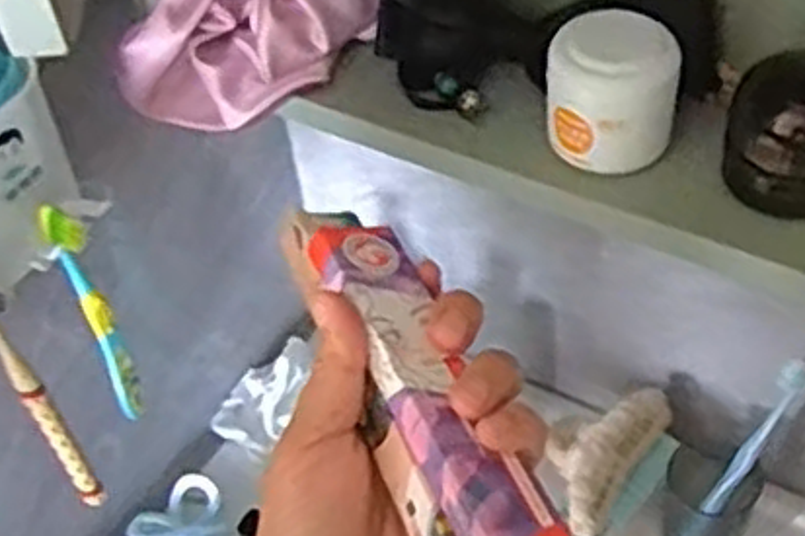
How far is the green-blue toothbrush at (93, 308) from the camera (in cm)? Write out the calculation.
Edges: (56, 206), (129, 420)
Physical span across the view ≈ 10.9 cm
Apparent span = √((129 − 56)² + (420 − 206)²) = 226 px
Focal length ≈ 1100 px
Distance = focal length × physical span / apparent span = 1100 × 10.9 / 226 = 53.1 cm
